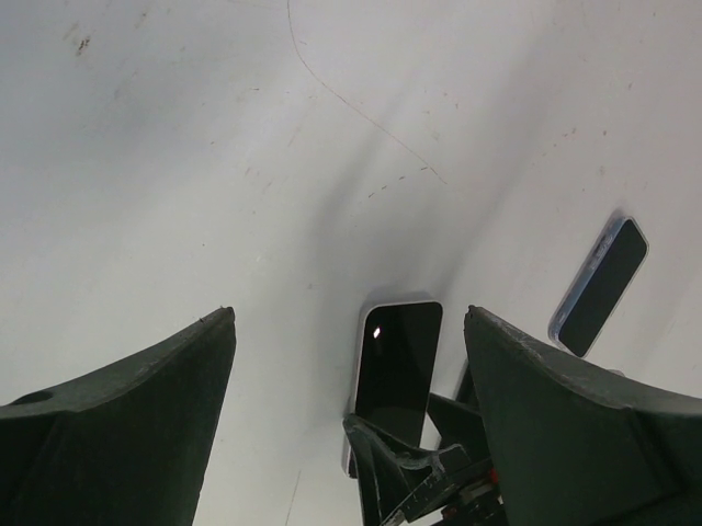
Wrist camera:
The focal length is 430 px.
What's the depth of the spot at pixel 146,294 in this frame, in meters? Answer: 0.228 m
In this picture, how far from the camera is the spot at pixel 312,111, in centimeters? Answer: 24.9 cm
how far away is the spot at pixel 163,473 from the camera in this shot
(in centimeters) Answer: 9.3 cm
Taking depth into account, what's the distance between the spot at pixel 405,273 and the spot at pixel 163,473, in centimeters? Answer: 24.0 cm
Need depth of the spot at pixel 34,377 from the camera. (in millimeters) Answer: 211 mm
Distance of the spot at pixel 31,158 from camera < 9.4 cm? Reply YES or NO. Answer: NO
